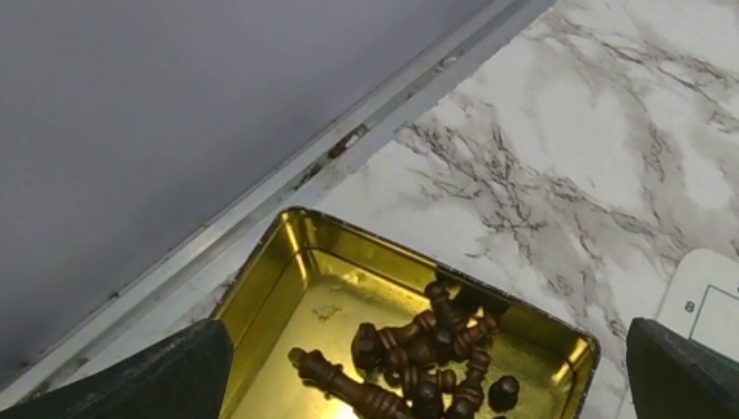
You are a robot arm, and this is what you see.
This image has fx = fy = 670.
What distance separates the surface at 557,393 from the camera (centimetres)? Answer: Measured from the camera, the surface at 557,393 is 33.1 cm away.
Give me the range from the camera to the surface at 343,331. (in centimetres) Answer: The range from the camera to the surface at 343,331 is 35.7 cm.
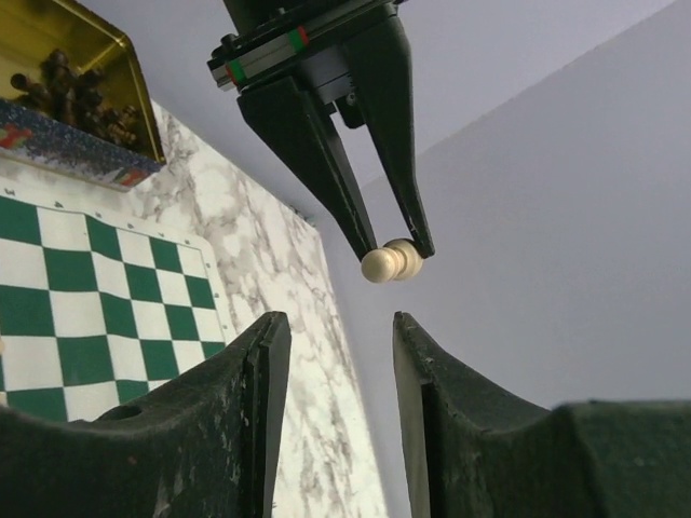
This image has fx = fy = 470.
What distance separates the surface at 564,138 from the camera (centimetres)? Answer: Measured from the camera, the surface at 564,138 is 73.7 cm away.
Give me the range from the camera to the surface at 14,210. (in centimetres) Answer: The range from the camera to the surface at 14,210 is 35.3 cm.
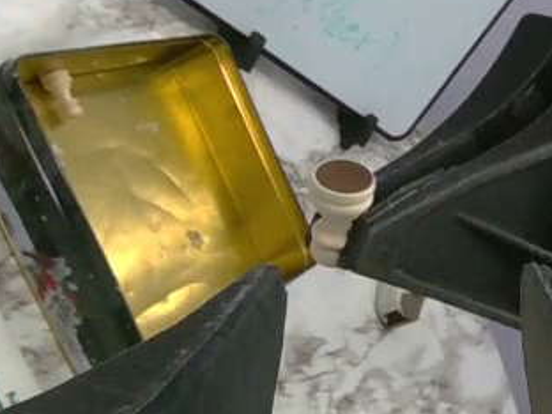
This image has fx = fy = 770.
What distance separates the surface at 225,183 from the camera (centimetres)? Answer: Measured from the camera, the surface at 225,183 is 55.6 cm away.
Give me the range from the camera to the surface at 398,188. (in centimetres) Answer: The range from the camera to the surface at 398,188 is 20.8 cm.
